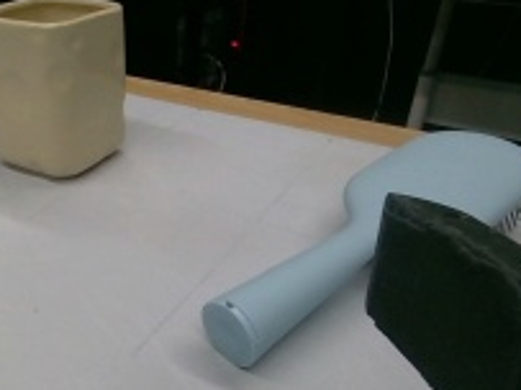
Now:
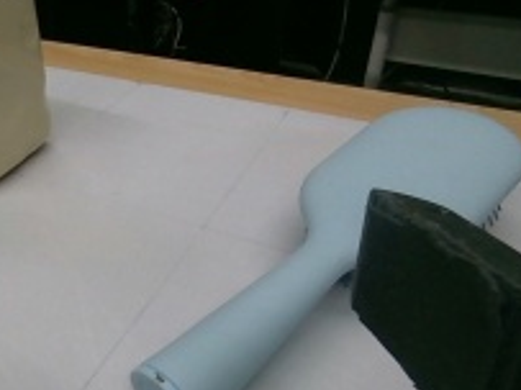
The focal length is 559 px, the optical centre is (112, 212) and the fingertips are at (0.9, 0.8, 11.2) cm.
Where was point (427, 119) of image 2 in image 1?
[452, 140]
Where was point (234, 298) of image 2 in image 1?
[287, 260]
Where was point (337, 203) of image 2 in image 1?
[373, 200]
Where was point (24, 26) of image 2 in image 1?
[115, 47]
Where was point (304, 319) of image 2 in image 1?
[338, 290]
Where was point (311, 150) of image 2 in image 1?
[352, 169]
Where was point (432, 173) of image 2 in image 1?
[453, 181]
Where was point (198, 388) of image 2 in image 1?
[259, 318]
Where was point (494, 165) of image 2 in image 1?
[510, 177]
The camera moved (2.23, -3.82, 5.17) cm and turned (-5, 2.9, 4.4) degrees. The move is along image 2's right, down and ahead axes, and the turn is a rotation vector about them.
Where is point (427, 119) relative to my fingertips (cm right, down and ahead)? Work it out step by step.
In image 1: (452, 140)
Lens distortion: small
Without the rotation = (452, 140) rotated by (5, -2.9, -4.4) degrees = (411, 68)
Shift in y = 68 - 119 = -51 px
Pixels from centre = 68 - 212 = -144 px
Depth = (focal length * move down - pixels from centre * move ahead) / shift = (559 * (-3.82) - (-144) * 5.17) / (-51) = (-2135.38 - (-744.48)) / (-51) = -1390.9 / (-51) = 27.3 cm
Right of the camera = (x - centre x) * depth / focal length = (427 - 112) * 27.3 / 559 = 15.4 cm
Down from the camera = (y - centre y) * depth / focal length = (119 - 212) * 27.3 / 559 = -4.5 cm
From the fingertips = (right, down, depth) - fingertips = (15.4, -4.5, 27.3) - (0.9, 0.8, 11.2) = (14.5, -5.3, 16.1) cm
Would closing now pinch that exact spot? no
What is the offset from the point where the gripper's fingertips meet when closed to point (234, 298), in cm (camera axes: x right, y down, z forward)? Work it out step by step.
In image 1: (287, 260)
Lens distortion: small
Without the rotation = (287, 260) rotated by (5, -2.9, -4.4) degrees = (257, 199)
Shift in y = 199 - 298 = -99 px
Pixels from centre = 199 - 212 = -13 px
Depth = (focal length * move down - pixels from centre * move ahead) / shift = (559 * (-3.82) - (-13) * 5.17) / (-99) = (-2135.38 - (-67.21)) / (-99) = -2068.17 / (-99) = 20.9 cm
Right of the camera = (x - centre x) * depth / focal length = (234 - 112) * 20.9 / 559 = 4.6 cm
Down from the camera = (y - centre y) * depth / focal length = (298 - 212) * 20.9 / 559 = 3.2 cm
From the fingertips = (right, down, depth) - fingertips = (4.6, 3.2, 20.9) - (0.9, 0.8, 11.2) = (3.7, 2.4, 9.7) cm
Would closing now pinch that exact spot? no
